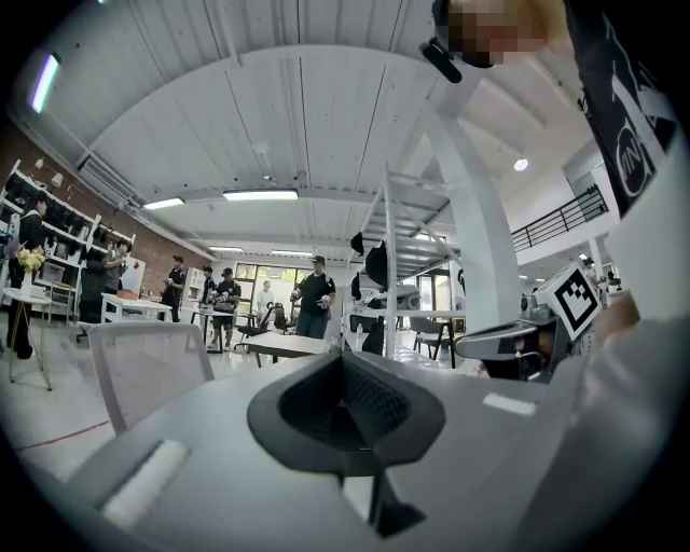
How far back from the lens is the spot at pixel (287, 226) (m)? 3.88 metres
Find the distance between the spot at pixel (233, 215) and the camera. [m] 3.29 metres
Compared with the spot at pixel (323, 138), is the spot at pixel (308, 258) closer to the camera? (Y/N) N
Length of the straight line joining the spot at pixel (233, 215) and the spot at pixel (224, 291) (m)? 1.78 metres
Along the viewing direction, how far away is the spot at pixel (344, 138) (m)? 1.64 metres
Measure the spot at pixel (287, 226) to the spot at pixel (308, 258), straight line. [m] 1.34 metres
